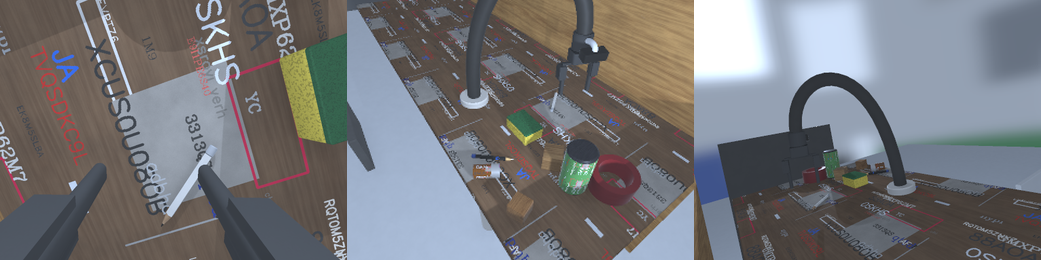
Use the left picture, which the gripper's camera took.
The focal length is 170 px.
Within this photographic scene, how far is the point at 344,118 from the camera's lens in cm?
17.3

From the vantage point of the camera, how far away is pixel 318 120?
179 millimetres

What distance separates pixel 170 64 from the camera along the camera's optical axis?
0.19 metres

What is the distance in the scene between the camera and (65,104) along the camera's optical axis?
0.18 m

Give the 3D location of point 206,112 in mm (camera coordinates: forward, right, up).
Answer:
(199, 35, 19)

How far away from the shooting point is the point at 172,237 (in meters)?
0.22

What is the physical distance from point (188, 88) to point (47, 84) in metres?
0.16

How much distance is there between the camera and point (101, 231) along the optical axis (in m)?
0.21

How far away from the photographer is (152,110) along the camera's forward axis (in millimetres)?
192

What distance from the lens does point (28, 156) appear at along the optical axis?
0.18 m

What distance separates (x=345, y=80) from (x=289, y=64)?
4.4cm

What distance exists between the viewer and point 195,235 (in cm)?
21.9

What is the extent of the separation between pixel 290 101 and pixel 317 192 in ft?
0.38

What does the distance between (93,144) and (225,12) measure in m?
0.20

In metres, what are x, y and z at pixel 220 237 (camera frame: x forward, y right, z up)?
(0.222, 0.056, -0.134)

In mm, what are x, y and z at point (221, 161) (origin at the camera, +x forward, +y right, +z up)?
(208, 53, -37)
